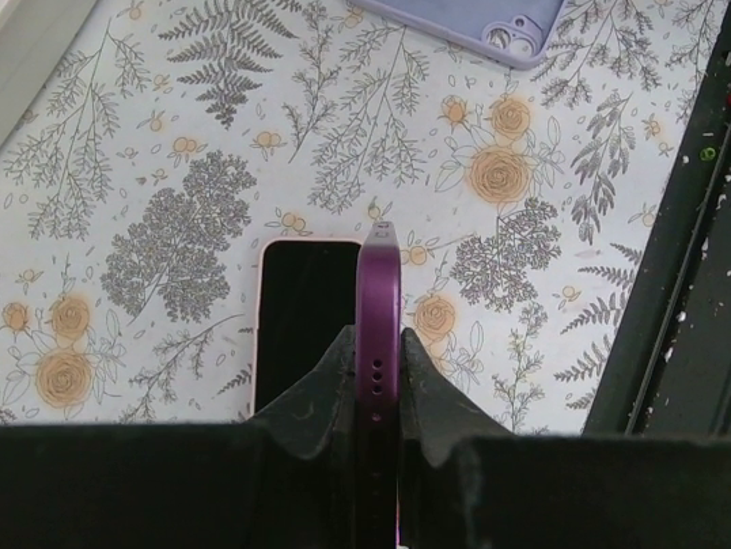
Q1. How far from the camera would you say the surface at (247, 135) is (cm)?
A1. It's about 37.4 cm away.

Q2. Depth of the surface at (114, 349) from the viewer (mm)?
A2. Roughly 365 mm.

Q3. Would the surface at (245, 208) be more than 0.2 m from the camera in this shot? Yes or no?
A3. yes

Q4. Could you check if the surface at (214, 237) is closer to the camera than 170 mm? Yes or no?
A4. no

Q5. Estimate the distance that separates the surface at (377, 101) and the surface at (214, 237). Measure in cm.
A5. Around 14.7 cm, point to point.

